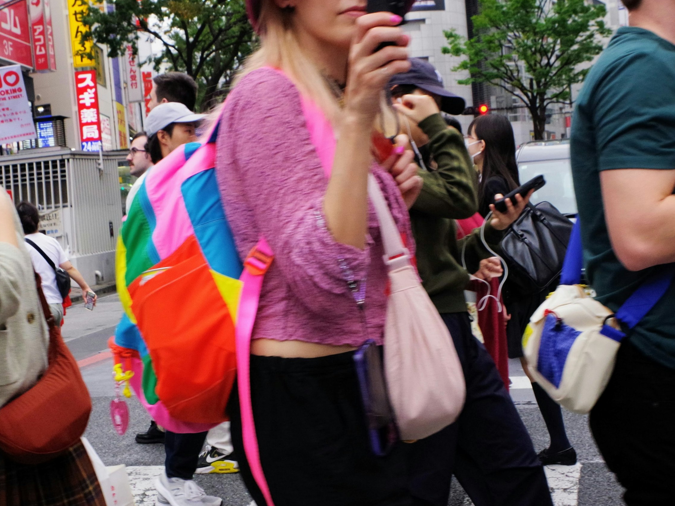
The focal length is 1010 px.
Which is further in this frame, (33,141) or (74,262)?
(33,141)

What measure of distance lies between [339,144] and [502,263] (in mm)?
3262

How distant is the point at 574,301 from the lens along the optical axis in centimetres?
221

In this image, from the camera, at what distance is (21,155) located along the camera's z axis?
19074mm

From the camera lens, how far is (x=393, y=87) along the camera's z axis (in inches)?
142

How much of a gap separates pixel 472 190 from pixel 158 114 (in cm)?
245

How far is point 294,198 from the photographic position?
1608 mm

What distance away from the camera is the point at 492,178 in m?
5.41

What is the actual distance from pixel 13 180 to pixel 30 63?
12.1 metres

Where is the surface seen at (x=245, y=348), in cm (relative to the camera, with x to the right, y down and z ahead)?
(-15, 16, 167)

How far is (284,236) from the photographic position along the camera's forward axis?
5.26ft

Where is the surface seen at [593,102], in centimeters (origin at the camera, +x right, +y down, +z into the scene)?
(52, -31, 211)

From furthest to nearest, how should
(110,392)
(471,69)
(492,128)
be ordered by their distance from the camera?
(471,69) → (110,392) → (492,128)

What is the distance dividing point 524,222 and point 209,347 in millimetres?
3369

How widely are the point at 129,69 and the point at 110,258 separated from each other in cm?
3156

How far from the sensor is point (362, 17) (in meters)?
1.59

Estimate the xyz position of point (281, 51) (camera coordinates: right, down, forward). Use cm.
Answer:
(-10, -36, 181)

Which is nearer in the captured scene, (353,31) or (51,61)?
(353,31)

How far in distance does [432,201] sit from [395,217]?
157 centimetres

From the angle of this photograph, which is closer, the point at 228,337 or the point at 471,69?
the point at 228,337

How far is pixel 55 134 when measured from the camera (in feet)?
111

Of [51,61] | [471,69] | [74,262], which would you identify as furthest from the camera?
[471,69]

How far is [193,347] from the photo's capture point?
1.70 metres
